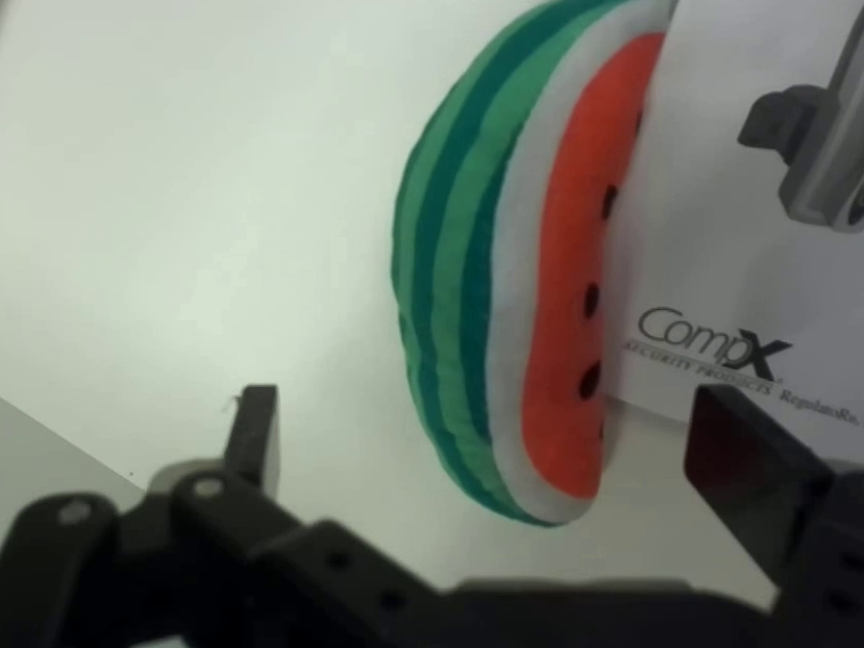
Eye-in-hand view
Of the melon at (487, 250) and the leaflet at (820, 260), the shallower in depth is the melon.
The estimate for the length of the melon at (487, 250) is 4.7 inches.
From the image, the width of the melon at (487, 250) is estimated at 1.8 inches.
